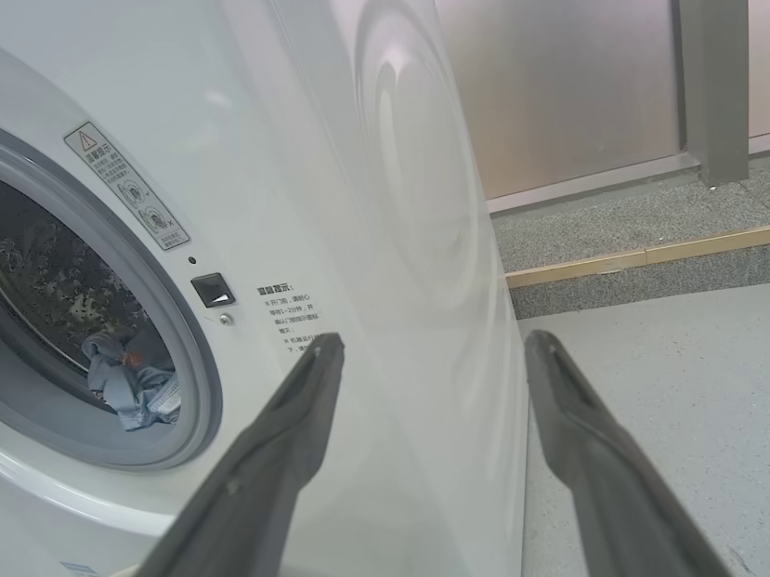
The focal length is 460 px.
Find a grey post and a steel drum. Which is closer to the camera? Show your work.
Grey post: pixel (711, 58), depth: about 91.3 cm
Steel drum: pixel (47, 271), depth: about 48.1 cm
Compare the depths: 48.1 < 91.3
Answer: steel drum
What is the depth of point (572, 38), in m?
1.024
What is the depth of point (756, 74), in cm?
99.1
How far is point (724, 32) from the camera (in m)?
0.888
